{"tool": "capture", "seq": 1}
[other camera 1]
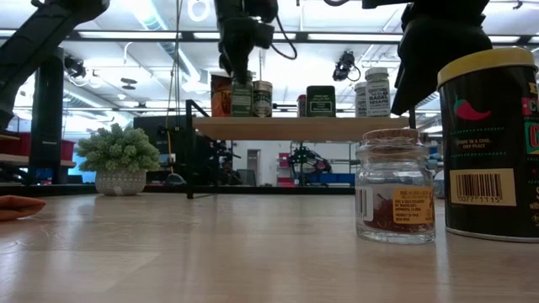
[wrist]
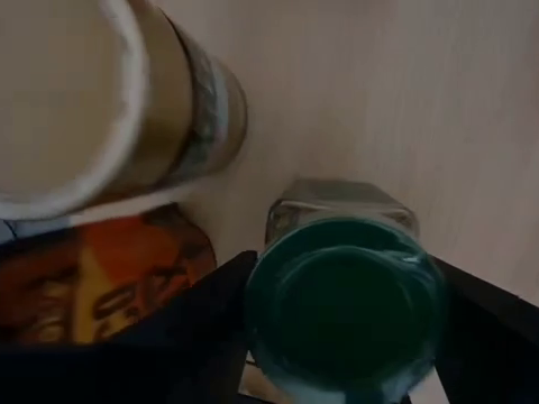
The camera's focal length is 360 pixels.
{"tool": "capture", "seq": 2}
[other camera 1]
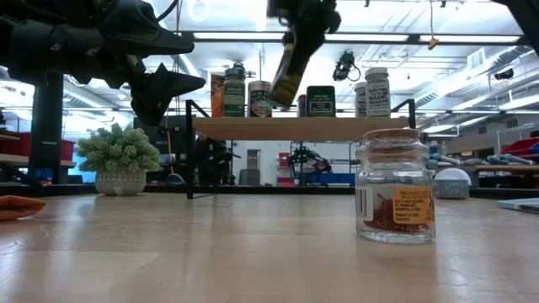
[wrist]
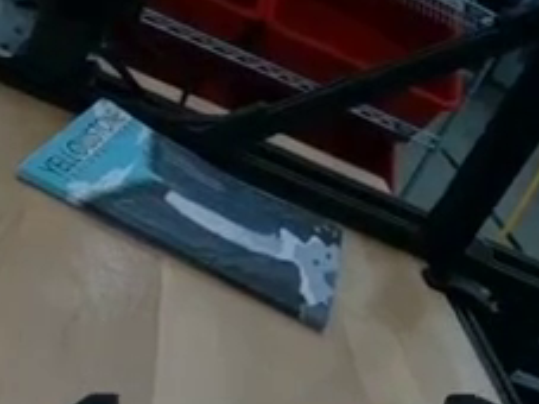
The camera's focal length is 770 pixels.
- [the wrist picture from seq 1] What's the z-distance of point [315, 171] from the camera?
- 0.18 m
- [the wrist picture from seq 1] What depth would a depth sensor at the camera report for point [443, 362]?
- 0.08 m
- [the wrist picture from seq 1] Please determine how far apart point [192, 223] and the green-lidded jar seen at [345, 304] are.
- 0.12 m
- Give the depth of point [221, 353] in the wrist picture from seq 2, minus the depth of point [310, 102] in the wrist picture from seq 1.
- 0.23 m
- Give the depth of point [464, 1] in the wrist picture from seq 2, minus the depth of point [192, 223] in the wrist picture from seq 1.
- 1.83 m
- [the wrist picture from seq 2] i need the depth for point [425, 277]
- 0.65 m
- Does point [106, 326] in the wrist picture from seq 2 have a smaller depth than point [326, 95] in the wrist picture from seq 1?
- no
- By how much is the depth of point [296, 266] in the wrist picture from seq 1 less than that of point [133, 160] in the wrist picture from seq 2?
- 0.47 m
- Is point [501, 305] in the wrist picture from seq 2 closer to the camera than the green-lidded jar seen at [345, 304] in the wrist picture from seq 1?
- no
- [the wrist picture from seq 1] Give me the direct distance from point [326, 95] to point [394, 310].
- 0.13 m
